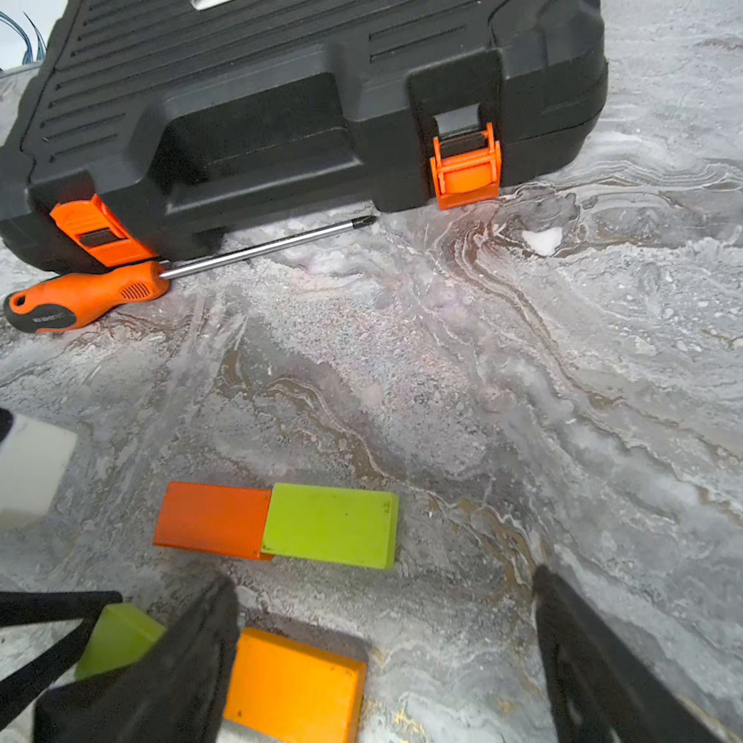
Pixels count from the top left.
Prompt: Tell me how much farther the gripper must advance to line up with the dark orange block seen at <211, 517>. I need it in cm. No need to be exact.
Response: Approximately 9 centimeters

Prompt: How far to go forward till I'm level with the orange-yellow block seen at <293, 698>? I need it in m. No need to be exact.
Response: Approximately 0.03 meters

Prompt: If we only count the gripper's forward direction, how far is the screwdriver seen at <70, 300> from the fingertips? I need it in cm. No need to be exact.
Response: Approximately 20 centimeters

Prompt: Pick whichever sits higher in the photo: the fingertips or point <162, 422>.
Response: Point <162, 422>

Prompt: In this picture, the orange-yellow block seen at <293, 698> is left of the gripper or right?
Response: Left

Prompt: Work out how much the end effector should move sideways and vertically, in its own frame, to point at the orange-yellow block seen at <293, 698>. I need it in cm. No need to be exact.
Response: Left by 4 centimeters and down by 10 centimeters

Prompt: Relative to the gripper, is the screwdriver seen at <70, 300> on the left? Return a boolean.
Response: True

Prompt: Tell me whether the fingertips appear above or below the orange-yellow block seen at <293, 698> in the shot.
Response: Above

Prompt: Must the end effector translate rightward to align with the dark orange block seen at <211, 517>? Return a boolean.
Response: False

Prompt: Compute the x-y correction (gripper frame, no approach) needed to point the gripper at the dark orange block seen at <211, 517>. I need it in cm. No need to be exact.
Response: Left by 9 centimeters and down by 7 centimeters

